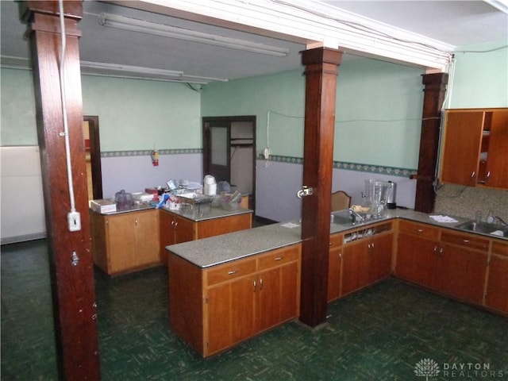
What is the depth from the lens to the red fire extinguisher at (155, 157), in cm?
741.4
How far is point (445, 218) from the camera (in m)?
4.29
